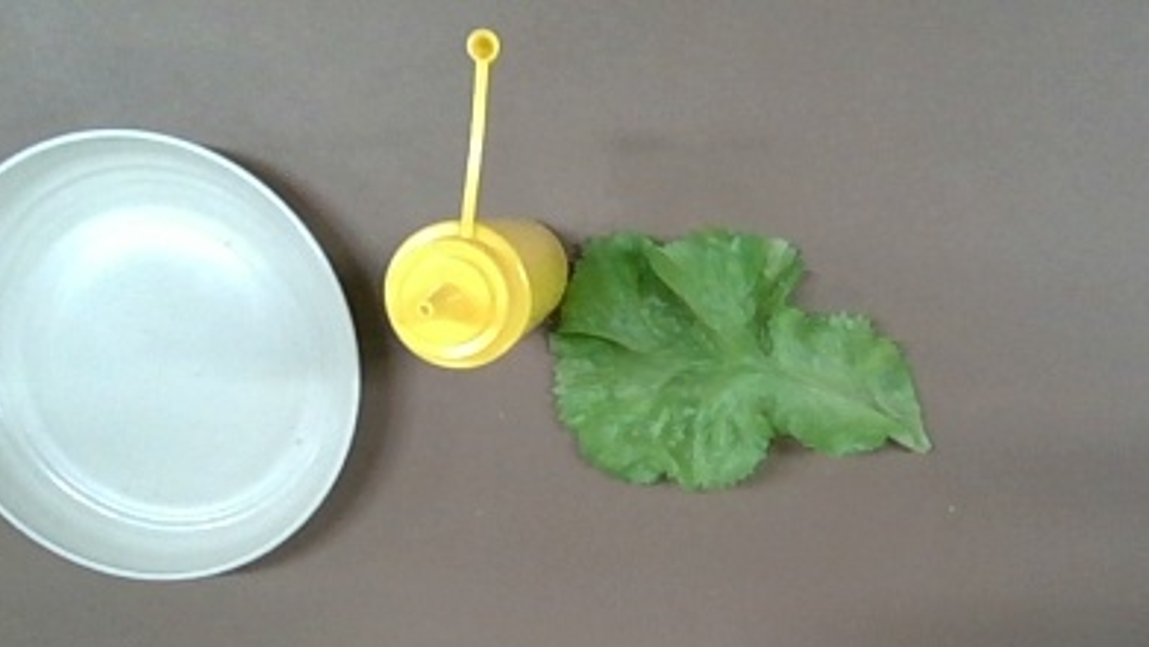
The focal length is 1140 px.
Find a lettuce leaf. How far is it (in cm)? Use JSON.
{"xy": [686, 360], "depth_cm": 49.6}
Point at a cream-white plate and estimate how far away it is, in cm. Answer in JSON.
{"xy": [139, 339], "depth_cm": 51.3}
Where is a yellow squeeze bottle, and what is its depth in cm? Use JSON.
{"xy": [471, 280], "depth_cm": 35.3}
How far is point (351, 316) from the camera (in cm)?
48.5
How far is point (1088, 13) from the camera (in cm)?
46.5
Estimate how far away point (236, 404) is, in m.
0.516
